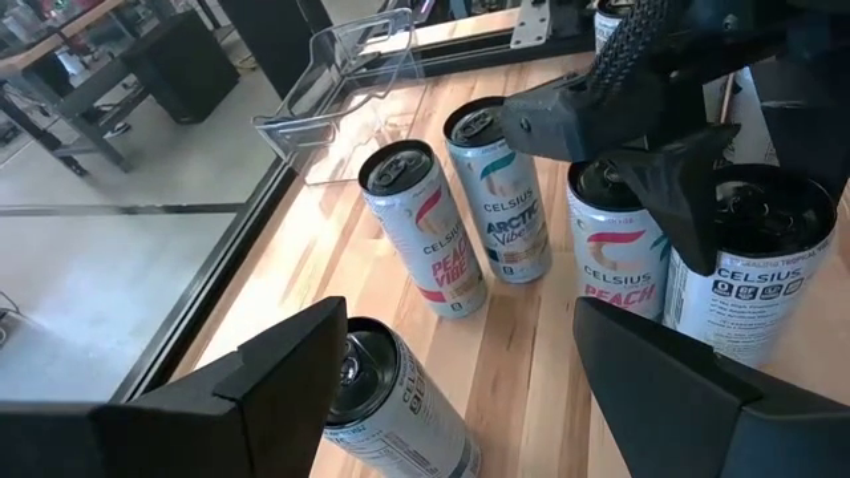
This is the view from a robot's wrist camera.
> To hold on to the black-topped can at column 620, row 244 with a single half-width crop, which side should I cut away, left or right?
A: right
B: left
B: left
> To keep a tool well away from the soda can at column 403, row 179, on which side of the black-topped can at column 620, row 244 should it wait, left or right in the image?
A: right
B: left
A: right
